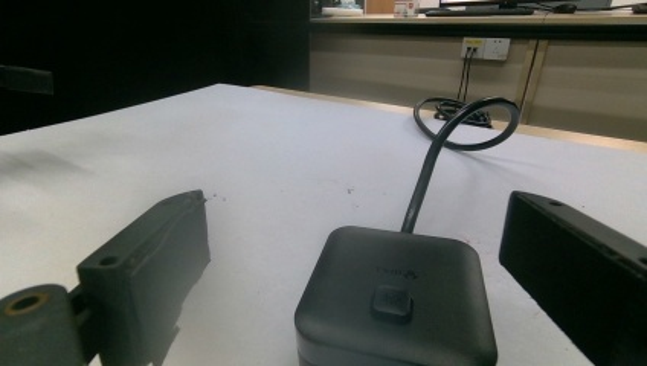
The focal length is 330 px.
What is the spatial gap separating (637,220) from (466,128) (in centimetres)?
20.3

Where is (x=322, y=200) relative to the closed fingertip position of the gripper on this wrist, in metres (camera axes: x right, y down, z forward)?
(-0.009, 0.008, 0.160)

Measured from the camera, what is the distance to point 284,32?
131.4 cm

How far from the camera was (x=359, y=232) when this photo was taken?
14.1 centimetres

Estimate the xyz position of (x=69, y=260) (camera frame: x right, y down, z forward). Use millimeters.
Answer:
(-167, 51, 216)

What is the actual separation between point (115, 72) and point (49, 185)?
2.021 feet

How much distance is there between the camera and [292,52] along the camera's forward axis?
4.540ft

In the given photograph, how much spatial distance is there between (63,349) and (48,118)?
0.877m

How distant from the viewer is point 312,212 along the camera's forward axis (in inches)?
10.14

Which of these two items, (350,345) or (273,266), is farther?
(273,266)

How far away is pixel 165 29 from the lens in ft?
2.925

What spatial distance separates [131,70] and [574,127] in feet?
4.976

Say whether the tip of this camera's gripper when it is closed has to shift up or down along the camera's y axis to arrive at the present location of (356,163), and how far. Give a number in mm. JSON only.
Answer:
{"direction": "up", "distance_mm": 25}

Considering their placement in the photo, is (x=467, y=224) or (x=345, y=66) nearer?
(x=467, y=224)

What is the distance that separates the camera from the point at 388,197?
0.897ft

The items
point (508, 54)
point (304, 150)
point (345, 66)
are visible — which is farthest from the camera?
point (345, 66)

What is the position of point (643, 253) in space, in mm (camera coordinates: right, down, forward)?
(61, 14, 63)

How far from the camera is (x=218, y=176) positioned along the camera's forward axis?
1.039 feet

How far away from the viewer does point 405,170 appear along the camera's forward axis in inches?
12.39

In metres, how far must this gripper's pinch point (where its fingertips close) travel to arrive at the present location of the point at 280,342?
0.090

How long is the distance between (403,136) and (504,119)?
46.94 inches

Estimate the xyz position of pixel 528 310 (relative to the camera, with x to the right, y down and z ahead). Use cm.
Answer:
(10.7, 6.6, 17.1)

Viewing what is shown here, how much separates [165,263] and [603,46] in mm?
1526

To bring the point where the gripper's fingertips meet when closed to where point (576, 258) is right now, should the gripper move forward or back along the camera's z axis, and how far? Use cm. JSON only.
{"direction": "back", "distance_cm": 4.1}

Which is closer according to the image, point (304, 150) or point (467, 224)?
point (467, 224)

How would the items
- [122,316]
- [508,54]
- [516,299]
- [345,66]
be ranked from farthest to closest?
1. [345,66]
2. [508,54]
3. [516,299]
4. [122,316]

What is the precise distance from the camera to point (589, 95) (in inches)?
47.29
